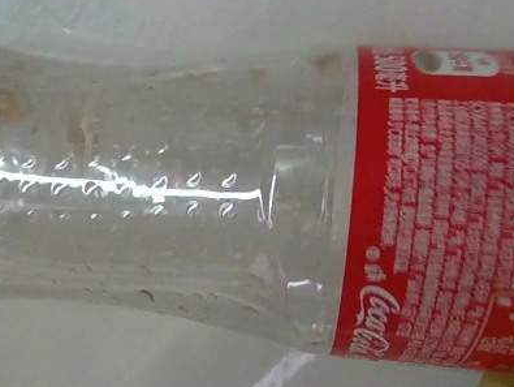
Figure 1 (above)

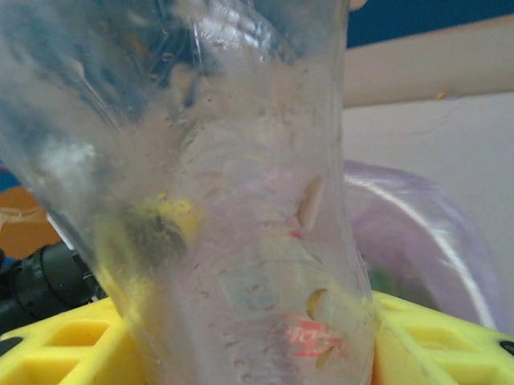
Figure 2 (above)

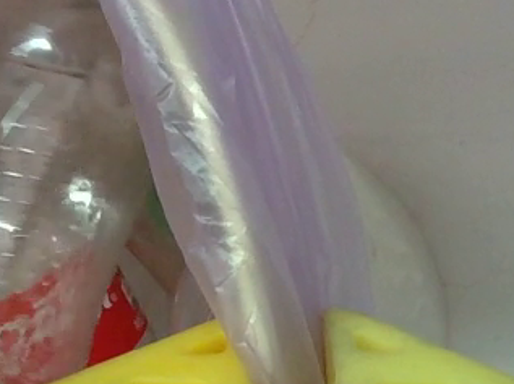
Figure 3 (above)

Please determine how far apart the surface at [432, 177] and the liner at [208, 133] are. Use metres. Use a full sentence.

distance from the surface at [432, 177] to the liner at [208, 133] is roughly 0.300m

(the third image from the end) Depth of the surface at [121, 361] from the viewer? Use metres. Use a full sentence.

The distance from the camera to the surface at [121, 361] comes out to 0.157m.

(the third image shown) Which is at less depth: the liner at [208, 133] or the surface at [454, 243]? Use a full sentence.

Depth-wise, of the liner at [208, 133] and the surface at [454, 243], the nearer is the liner at [208, 133].

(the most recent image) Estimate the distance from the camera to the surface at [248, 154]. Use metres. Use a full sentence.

In camera coordinates, the surface at [248, 154] has a depth of 0.083m.

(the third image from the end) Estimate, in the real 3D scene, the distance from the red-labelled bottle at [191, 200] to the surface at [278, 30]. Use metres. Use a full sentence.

distance from the red-labelled bottle at [191, 200] to the surface at [278, 30] is roughly 0.051m

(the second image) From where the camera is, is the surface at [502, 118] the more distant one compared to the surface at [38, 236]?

no

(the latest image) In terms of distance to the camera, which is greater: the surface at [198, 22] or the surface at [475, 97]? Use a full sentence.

Depth comparison of the surface at [198, 22] and the surface at [475, 97]: the farther is the surface at [475, 97].

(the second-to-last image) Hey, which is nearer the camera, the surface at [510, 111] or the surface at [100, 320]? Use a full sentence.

Between the surface at [510, 111] and the surface at [100, 320], the one more in the foreground is the surface at [100, 320].

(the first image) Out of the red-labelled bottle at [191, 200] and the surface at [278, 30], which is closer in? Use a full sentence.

The nearer to the camera, of the red-labelled bottle at [191, 200] and the surface at [278, 30], is the red-labelled bottle at [191, 200].

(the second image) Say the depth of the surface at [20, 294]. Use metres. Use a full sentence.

Looking through the camera, the surface at [20, 294] is about 0.249m away.

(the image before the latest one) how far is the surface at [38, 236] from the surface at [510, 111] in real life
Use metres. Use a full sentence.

Between the surface at [510, 111] and the surface at [38, 236], the distance is 0.917m.

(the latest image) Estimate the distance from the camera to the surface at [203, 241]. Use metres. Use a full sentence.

The distance from the camera to the surface at [203, 241] is 0.079m.

